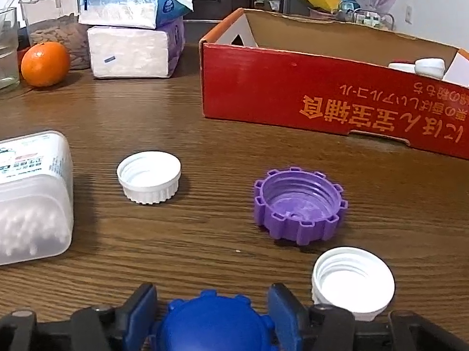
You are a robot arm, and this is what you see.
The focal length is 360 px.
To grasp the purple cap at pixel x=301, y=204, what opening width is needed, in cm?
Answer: About 5.2 cm
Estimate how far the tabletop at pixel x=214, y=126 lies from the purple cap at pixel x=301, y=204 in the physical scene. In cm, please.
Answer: About 13.5 cm
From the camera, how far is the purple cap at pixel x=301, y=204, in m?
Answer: About 0.206 m
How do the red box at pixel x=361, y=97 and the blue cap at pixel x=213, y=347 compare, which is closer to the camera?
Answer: The blue cap
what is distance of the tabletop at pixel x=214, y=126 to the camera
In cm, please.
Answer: About 31.2 cm
